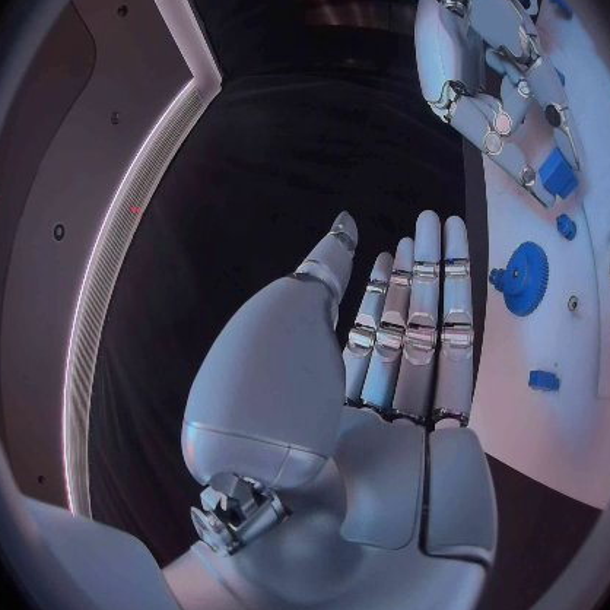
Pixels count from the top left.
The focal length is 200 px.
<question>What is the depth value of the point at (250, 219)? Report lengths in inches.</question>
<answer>27.5 inches</answer>
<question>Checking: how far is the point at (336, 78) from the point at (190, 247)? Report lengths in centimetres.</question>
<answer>103.1 centimetres</answer>
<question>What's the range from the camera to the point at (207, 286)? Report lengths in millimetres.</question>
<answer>690 millimetres</answer>
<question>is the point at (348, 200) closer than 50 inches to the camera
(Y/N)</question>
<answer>Y</answer>
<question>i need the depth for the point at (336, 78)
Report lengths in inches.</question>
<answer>30.8 inches</answer>
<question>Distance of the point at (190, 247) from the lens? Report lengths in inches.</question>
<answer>30.0 inches</answer>
